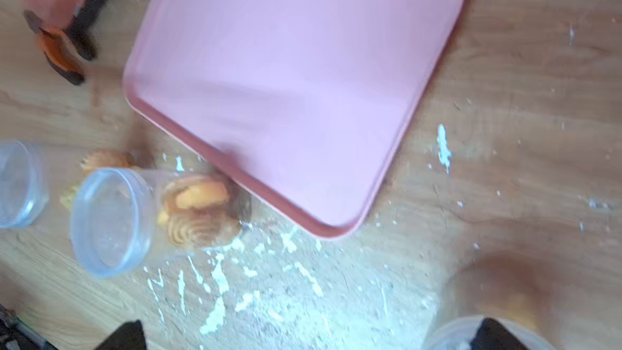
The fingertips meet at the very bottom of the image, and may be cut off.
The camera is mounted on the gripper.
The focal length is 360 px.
How much space is there between your fingertips and the tray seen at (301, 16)?
(a) 27 cm
(b) 55 cm
a
